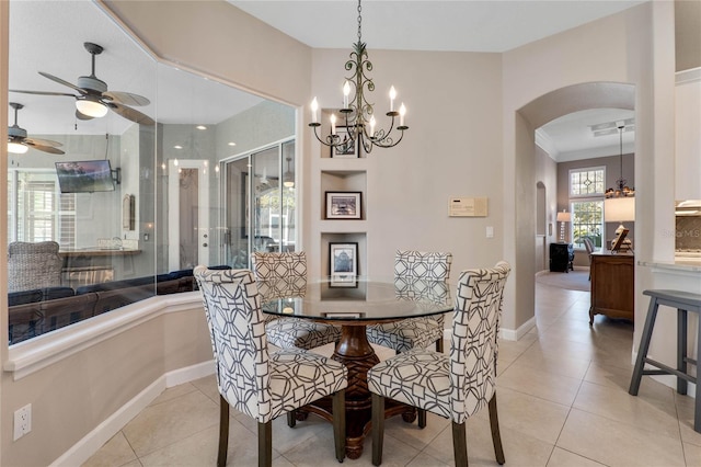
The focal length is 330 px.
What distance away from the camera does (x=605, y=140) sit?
325 inches

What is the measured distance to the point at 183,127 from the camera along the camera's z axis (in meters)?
3.44

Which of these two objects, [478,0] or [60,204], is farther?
[478,0]

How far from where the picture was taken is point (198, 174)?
145 inches

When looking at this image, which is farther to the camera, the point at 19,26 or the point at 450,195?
the point at 450,195

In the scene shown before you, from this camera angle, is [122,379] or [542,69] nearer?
[122,379]

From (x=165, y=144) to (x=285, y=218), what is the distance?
1379 mm

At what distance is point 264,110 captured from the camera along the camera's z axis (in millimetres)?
3520

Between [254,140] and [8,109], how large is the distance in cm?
272

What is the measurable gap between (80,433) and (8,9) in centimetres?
199

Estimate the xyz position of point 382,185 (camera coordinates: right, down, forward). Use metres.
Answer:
(0.34, -0.50, 3.50)

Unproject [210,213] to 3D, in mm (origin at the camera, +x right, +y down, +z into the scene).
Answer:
(-1587, -230, 3773)

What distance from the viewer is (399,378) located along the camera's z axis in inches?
61.3

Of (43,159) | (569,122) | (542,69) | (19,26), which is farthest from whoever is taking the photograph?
(569,122)

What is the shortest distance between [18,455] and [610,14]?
4.93 metres

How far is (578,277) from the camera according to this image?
26.0 feet

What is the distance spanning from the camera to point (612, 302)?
3.96 m

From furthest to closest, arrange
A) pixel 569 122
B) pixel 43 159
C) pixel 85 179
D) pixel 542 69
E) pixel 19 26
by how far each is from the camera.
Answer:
1. pixel 569 122
2. pixel 542 69
3. pixel 85 179
4. pixel 43 159
5. pixel 19 26

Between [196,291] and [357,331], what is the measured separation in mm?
1519

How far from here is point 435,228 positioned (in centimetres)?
354

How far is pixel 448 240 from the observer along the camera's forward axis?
139 inches

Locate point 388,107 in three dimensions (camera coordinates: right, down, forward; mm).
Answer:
(402, -1333, 3529)

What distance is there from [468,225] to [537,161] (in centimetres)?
587
